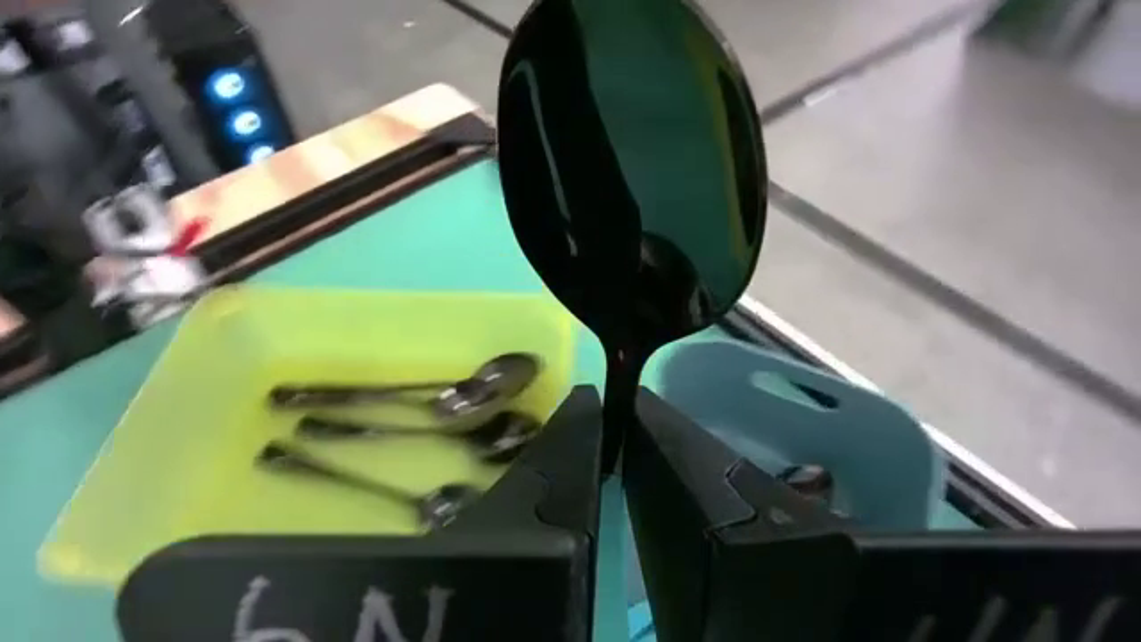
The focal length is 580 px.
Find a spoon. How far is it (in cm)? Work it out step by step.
Location: (633, 188)
Edge pixels: (524, 255), (765, 162)
Size in pixels = √((765 − 524)² + (255 − 162)²) = 258 px
Real size ≈ 3.7 cm
Depth = focal length × real size ÷ size in pixels = 580 × 3.7 ÷ 258 = 8.3 cm
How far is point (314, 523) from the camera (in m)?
0.347
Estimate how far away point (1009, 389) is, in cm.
136.8
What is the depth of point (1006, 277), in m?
1.579
